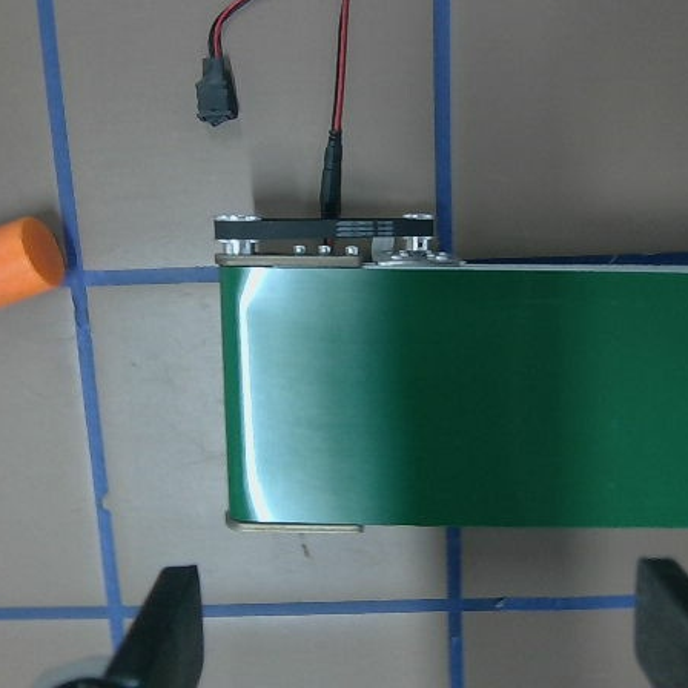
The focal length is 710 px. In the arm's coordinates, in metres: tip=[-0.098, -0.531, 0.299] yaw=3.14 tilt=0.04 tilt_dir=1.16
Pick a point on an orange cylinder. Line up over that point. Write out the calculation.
Orange cylinder: at (0, 266)
Where the gripper would land: (389, 362)
Gap right in the image ≈ -0.229 m
Gap up in the image ≈ 0.056 m
Image right, in the arm's axes = (cos(yaw), sin(yaw)) = (cos(3.14), sin(3.14)) = (-1.000, 0.002)
Image up, in the arm's axes = (-sin(yaw), cos(yaw)) = (-0.002, -1.000)
Move = gap right × image right + gap up × image up = -0.229 × (-1.000, 0.002) + 0.056 × (-0.002, -1.000) = (0.229, -0.056) m
New position = tip + move = (-0.098, -0.531) + (0.229, -0.056) = (0.131, -0.587) m
Distance to move = √(0.229² + (-0.056)²) = 0.236 m
Lined up already (within 0.02 m)? 0.236 ≥ 0.02, so no
